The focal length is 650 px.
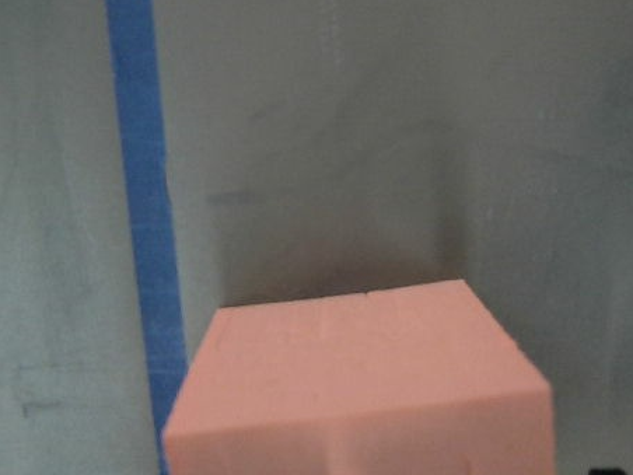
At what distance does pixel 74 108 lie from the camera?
0.15m

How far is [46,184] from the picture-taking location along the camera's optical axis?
0.15m

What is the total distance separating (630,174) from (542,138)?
0.077ft

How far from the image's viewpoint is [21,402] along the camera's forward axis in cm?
16.3

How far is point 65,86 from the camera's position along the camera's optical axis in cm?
14.5

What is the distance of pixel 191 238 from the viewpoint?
15.4 cm

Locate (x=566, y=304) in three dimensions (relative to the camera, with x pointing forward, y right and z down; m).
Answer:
(0.159, 0.062, 0.017)

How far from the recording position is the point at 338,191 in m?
0.15

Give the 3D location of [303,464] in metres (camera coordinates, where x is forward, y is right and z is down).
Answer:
(0.101, -0.002, 0.035)

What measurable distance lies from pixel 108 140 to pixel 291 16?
49mm

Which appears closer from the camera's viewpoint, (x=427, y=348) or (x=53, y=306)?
(x=427, y=348)

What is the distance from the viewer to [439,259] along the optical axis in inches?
6.14

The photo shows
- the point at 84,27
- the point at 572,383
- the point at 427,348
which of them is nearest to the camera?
the point at 427,348

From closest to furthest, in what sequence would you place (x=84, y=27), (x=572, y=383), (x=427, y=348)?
(x=427, y=348) < (x=84, y=27) < (x=572, y=383)

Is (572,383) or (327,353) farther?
(572,383)

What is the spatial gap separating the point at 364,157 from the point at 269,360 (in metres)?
0.05

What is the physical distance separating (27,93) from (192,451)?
0.298 ft

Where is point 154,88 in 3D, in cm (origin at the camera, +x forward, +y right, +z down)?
(14.6, -3.6, -3.3)

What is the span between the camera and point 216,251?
154 mm

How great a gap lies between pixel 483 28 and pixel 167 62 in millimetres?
70

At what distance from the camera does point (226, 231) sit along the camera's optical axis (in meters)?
0.15

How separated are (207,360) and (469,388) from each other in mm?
51

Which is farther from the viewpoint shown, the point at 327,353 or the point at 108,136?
the point at 108,136
